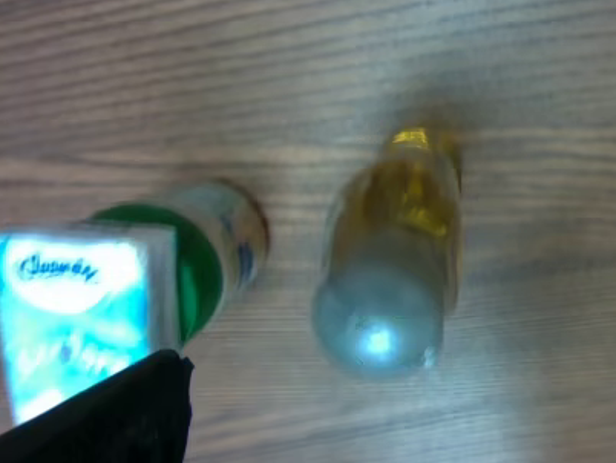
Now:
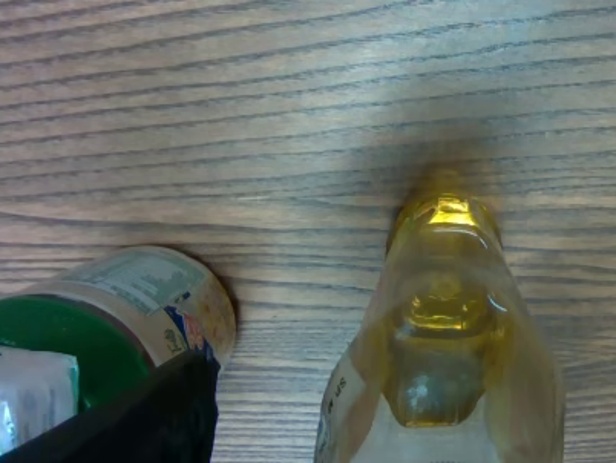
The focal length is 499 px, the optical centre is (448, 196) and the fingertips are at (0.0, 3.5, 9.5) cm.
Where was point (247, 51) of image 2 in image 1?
[264, 30]
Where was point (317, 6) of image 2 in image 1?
out of view
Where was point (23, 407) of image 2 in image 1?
[151, 253]
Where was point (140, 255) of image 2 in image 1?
[195, 185]
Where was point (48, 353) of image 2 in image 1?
[159, 225]
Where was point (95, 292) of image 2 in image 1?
[173, 204]
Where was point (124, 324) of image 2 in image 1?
[195, 224]
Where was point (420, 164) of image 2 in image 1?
[399, 110]
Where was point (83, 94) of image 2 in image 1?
[145, 68]
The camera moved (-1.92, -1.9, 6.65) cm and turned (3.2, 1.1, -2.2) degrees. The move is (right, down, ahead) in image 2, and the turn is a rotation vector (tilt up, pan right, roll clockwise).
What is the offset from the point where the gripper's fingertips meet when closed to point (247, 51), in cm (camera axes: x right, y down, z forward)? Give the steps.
In image 1: (264, 30)
Lens distortion: small
Corrected for the turn = (264, 30) rotated by (-3.2, -1.1, 2.2) degrees = (262, 52)
Disparity in x = 262 - 247 = 15 px
Pixels from centre = 262 - 448 = -186 px
Depth = (focal length * move right - pixels from centre * move ahead) / disparity = (499 * (-1.92) - (-186) * 6.65) / 15 = (-958.08 - (-1236.9)) / 15 = 278.82 / 15 = 18.6 cm
Right of the camera = (x - centre x) * depth / focal length = (247 - 448) * 18.6 / 499 = -7.5 cm
Down from the camera = (y - centre y) * depth / focal length = (51 - 196) * 18.6 / 499 = -5.4 cm
Offset = (right, down, depth) - fingertips = (-7.5, -5.4, 18.6) - (0.0, 3.5, 9.5) = (-7.5, -8.9, 9.1) cm
If I closed now, would that point be between the fingertips? no
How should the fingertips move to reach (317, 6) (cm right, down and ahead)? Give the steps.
In image 1: out of view, so can't triangulate
Estimated depth ≈ 18.8 cm
Right of the camera = (x - centre x) * depth / focal length = (317 - 448) * 18.8 / 499 = -4.9 cm
Down from the camera = (y - centre y) * depth / focal length = (6 - 196) * 18.8 / 499 = -7.2 cm
Offset = (right, down, depth) - fingertips = (-4.9, -7.2, 18.8) - (0.0, 3.5, 9.5) = (-4.9, -10.7, 9.3) cm
If I closed now, would that point be between the fingertips? no
